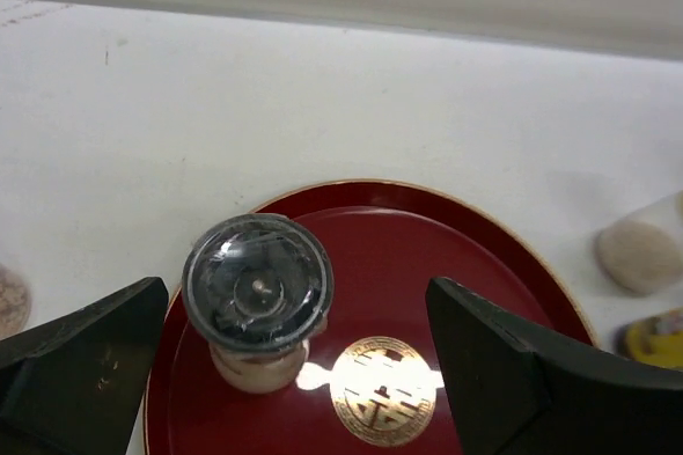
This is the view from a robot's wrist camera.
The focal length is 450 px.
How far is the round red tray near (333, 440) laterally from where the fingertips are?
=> 21 mm right, roughly.
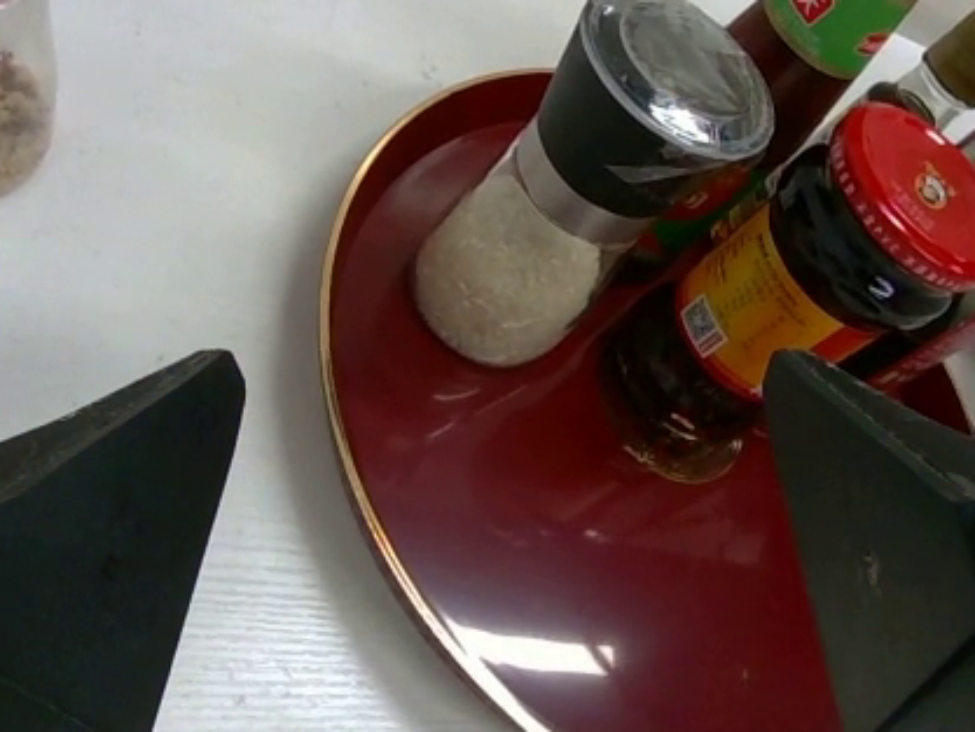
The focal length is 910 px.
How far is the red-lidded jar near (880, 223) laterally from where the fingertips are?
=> 104 mm right, roughly.
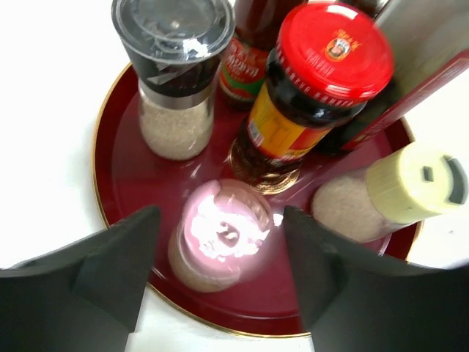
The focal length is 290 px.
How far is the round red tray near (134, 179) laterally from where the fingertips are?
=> 77 mm left, roughly.
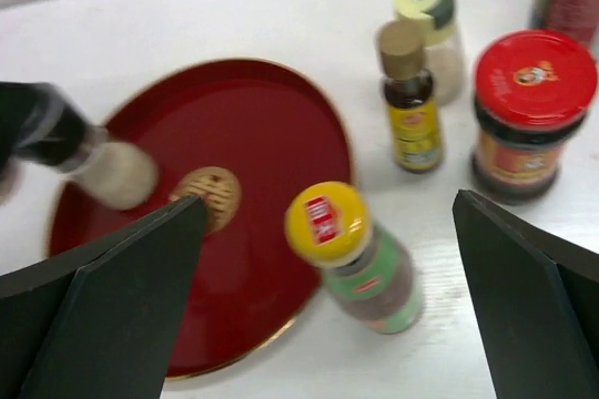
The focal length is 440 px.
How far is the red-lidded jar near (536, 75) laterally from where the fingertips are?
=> 114 mm right, roughly.
